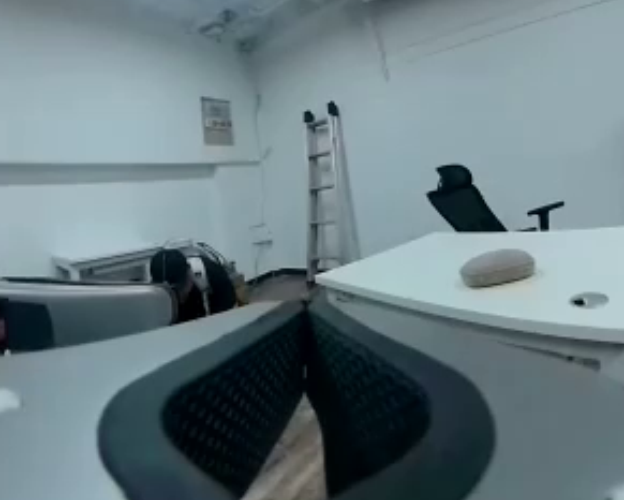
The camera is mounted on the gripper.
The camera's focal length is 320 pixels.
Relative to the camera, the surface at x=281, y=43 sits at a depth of 318cm.
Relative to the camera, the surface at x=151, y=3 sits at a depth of 233cm.
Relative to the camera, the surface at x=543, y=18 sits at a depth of 180cm.
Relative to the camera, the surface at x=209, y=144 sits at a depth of 309cm.
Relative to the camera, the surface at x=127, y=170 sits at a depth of 250cm.
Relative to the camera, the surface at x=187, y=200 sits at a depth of 300cm.
